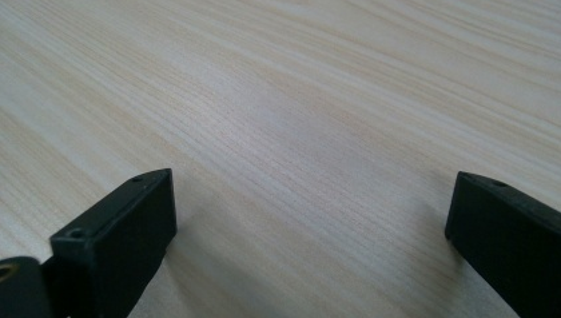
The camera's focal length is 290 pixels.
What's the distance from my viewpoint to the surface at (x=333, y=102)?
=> approx. 12.4 centimetres
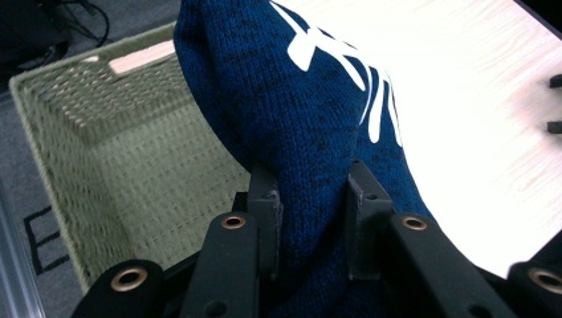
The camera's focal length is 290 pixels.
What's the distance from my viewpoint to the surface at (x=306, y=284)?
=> approx. 8.3 centimetres
